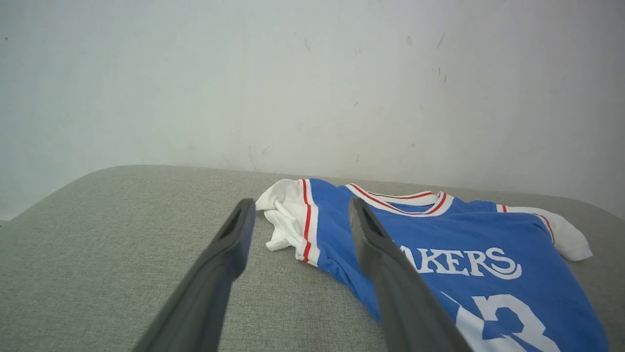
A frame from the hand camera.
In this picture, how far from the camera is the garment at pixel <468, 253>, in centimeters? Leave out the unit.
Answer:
27.9
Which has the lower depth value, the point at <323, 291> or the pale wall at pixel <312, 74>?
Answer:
point at <323, 291>
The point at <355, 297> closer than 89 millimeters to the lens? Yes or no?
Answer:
no
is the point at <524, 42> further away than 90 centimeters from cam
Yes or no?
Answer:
no
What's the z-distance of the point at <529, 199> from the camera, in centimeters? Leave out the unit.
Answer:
46.4
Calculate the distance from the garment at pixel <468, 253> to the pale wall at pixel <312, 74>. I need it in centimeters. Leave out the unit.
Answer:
41.8
